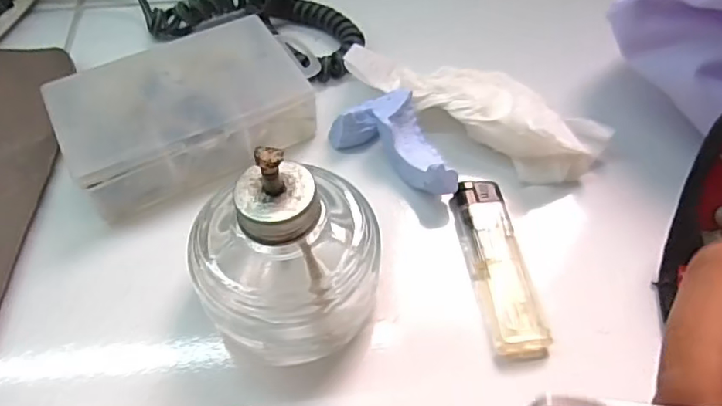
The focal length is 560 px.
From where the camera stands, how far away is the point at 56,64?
1.067ft

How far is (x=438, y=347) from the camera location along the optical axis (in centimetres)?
23.1

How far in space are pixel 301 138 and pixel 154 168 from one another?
0.076 meters

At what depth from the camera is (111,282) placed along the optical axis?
24.7 cm

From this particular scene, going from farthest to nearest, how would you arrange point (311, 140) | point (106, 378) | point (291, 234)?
1. point (311, 140)
2. point (106, 378)
3. point (291, 234)

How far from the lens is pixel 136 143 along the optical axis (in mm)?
257

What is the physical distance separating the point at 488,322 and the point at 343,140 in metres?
0.115

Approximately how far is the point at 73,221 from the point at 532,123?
22.2 cm

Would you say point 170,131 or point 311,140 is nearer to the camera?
point 170,131

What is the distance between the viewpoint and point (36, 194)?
270 millimetres

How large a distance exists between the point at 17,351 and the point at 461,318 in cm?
18.3

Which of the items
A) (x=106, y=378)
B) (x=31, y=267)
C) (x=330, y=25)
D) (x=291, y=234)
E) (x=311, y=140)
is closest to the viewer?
(x=291, y=234)

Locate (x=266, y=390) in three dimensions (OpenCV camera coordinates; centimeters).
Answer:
(-3.7, 7.3, 21.9)

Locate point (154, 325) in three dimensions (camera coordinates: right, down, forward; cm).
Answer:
(-8.8, 5.2, 23.6)

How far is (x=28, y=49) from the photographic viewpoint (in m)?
0.335

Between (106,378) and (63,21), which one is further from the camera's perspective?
(63,21)

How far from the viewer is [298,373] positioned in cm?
22.4

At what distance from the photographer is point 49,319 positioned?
0.769 feet

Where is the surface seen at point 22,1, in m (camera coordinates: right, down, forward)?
(-0.207, -0.124, 0.342)

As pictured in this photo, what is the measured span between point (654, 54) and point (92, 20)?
32.5 centimetres

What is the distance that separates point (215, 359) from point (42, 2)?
27.8cm

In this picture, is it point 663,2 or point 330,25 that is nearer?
point 663,2

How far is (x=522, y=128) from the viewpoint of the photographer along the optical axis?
0.875 feet
